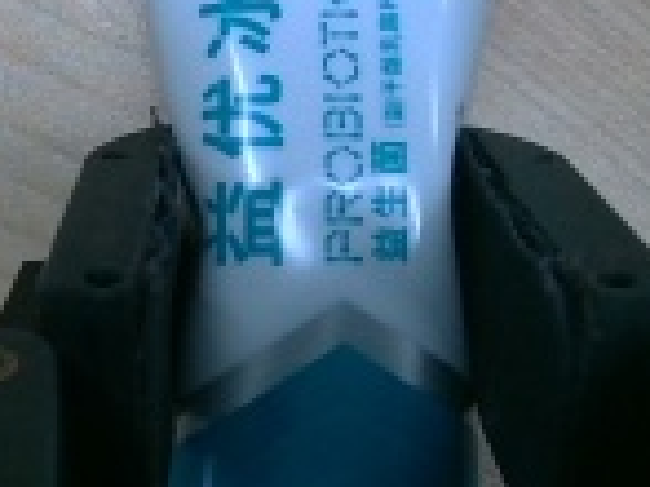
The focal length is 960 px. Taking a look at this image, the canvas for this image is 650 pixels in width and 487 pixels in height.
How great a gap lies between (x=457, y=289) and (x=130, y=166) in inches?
1.23

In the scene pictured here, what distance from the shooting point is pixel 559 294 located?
0.07m

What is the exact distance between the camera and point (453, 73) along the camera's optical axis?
88 millimetres

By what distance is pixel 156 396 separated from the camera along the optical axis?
0.08 m

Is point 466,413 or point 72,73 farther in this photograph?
point 72,73

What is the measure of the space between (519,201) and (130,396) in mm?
36

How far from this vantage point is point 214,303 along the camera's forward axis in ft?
0.28

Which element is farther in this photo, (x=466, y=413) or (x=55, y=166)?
(x=55, y=166)

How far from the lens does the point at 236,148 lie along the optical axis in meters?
0.08

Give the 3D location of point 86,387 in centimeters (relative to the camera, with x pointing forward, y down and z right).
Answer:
(7.0, 1.0, -1.8)

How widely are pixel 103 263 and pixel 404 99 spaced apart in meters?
0.03

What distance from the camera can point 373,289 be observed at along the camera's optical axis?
0.08m

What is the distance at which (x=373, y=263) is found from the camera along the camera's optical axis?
84mm

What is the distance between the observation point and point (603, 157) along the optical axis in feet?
0.39

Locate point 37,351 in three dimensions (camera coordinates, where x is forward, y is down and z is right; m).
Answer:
(0.068, 0.008, -0.021)

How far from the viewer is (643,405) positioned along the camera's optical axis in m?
0.07

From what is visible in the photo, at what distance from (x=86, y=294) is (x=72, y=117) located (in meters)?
0.05

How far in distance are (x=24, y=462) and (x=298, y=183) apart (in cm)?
3.6

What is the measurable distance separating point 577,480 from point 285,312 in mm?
26

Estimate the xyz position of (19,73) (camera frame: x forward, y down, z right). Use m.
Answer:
(0.109, -0.020, -0.036)
